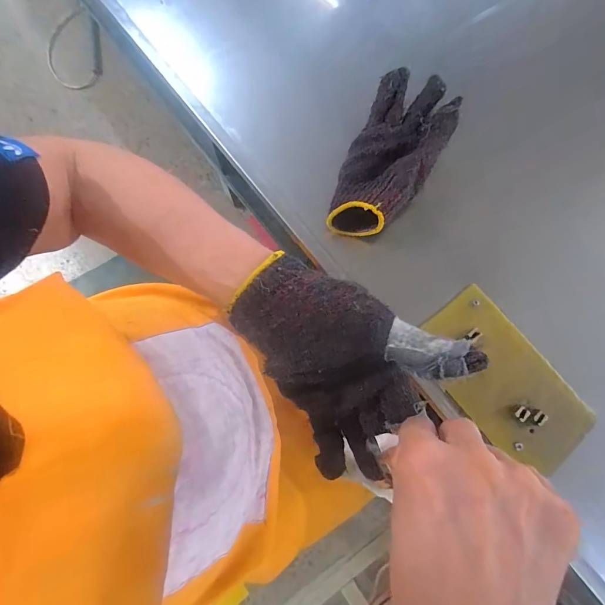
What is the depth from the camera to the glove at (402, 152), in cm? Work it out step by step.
Opposite edges: (433, 75), (358, 237)
Actual size across the line of sight ~ 18.6 cm
Size in the image = sqrt((433 - 358)**2 + (237 - 75)**2) = 179 px
Focal length ~ 360 px
Distance = focal length * actual size / size in the image = 360 * 18.6 / 179 = 37.4 cm
